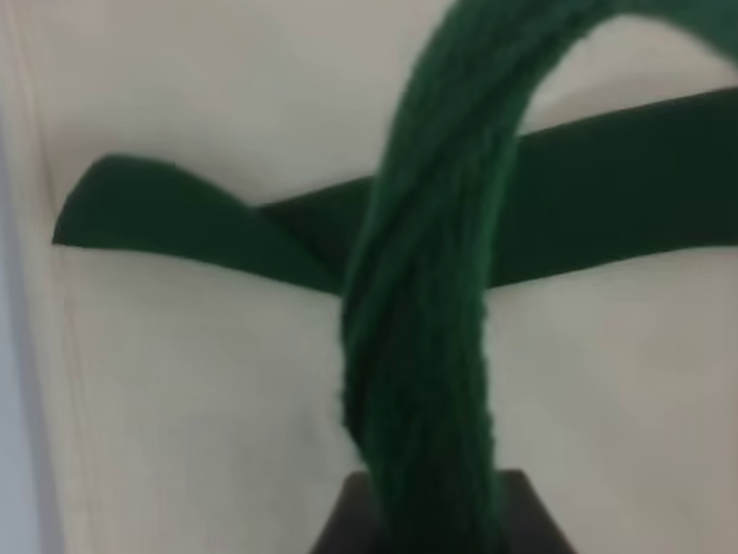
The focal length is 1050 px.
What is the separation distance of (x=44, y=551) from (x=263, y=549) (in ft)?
0.23

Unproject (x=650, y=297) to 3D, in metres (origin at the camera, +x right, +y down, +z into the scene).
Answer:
(0.083, 0.006, 0.309)

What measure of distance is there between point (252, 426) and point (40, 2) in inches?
5.53

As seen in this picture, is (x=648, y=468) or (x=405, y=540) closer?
(x=405, y=540)

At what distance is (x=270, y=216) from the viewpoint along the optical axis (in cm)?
31.5

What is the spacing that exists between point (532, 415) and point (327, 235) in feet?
0.27

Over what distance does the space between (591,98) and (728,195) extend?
0.05 metres

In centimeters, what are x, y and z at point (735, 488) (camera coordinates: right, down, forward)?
(11.1, 6.4, 31.5)

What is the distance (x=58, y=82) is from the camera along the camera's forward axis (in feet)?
1.05

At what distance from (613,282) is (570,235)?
0.02 meters

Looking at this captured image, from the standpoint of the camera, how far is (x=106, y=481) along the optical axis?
1.089 ft

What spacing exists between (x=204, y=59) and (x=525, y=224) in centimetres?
10.7

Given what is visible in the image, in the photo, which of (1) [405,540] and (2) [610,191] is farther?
(2) [610,191]

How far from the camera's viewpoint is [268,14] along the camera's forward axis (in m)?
0.32

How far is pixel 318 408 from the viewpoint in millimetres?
327

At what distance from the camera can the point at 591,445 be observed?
317 mm

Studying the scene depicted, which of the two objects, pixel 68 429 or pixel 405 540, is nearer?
pixel 405 540

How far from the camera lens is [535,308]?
31.1 centimetres

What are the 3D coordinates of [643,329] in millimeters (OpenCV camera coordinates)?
(82, 15, 311)

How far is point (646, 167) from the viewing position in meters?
0.30

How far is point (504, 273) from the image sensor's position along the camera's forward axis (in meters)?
0.31
